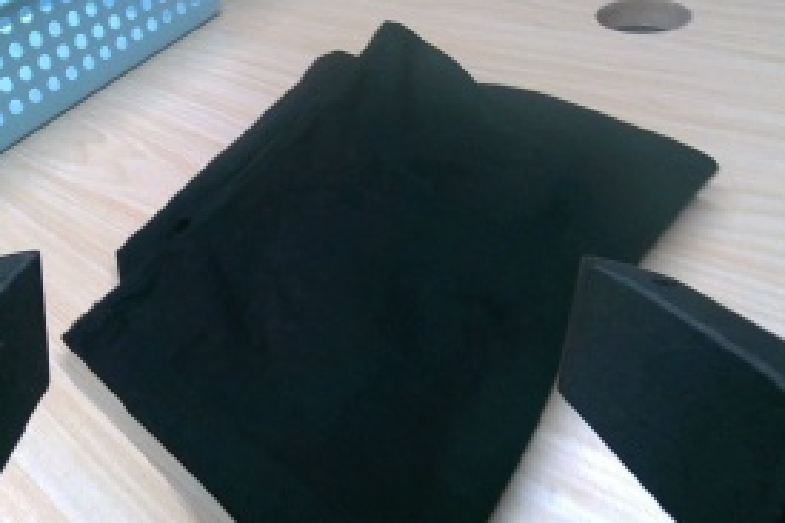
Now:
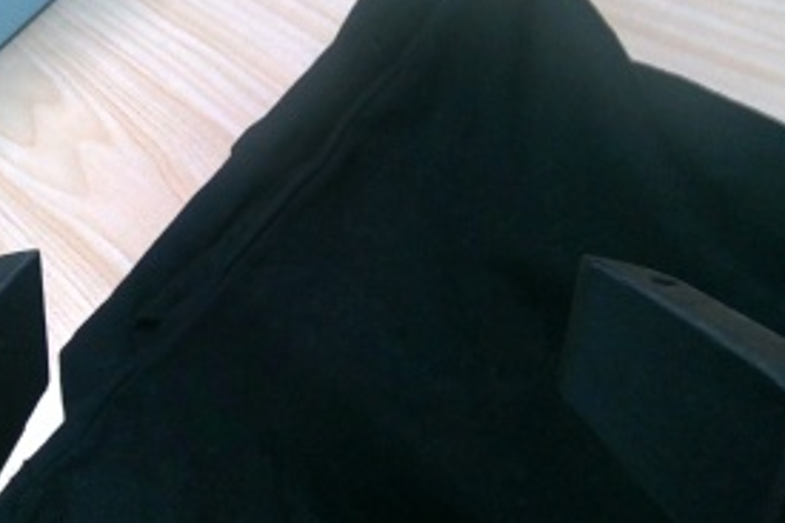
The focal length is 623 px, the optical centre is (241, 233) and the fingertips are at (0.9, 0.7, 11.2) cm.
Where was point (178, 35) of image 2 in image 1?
[189, 104]
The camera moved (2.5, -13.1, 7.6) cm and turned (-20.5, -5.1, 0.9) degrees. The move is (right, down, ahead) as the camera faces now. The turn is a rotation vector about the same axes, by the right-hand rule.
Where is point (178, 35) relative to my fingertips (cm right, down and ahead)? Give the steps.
In image 1: (189, 104)
Lens distortion: small
Without the rotation = (189, 104) rotated by (20.5, 5.1, -0.9) degrees = (237, -158)
Disparity in y = -158 − 35 = -193 px
Pixels from centre = -158 − 233 = -391 px
Depth = (focal length × move down − pixels from centre × move ahead) ÷ disparity = (623 × (-13.1) − (-391) × 7.6) ÷ (-193) = (-8161.3 − (-2971.6)) ÷ (-193) = -5189.7 ÷ (-193) = 26.9 cm
Right of the camera = (x − centre x) × depth ÷ focal length = (178 − 241) × 26.9 ÷ 623 = -2.7 cm
Down from the camera = (y − centre y) × depth ÷ focal length = (35 − 233) × 26.9 ÷ 623 = -8.5 cm
Offset = (right, down, depth) − fingertips = (-2.7, -8.5, 26.9) − (0.9, 0.7, 11.2) = (-3.6, -9.2, 15.7) cm
Between the fingers? no
